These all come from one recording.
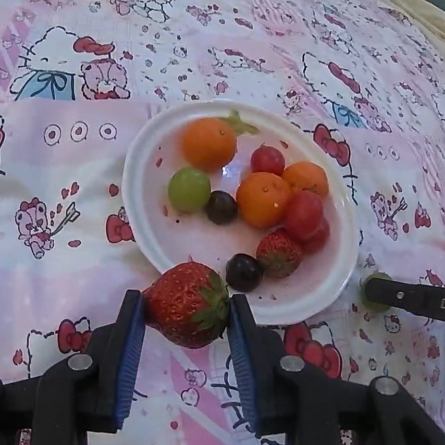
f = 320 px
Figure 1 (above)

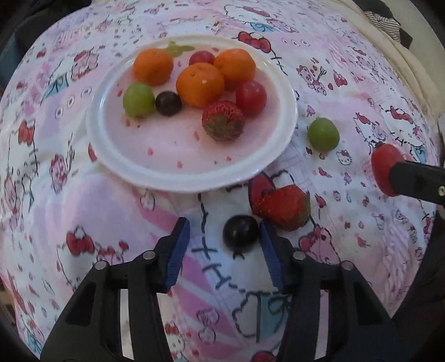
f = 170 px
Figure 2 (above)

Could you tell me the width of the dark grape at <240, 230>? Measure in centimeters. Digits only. 2.7
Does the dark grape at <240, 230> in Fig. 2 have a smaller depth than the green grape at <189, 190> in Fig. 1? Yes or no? Yes
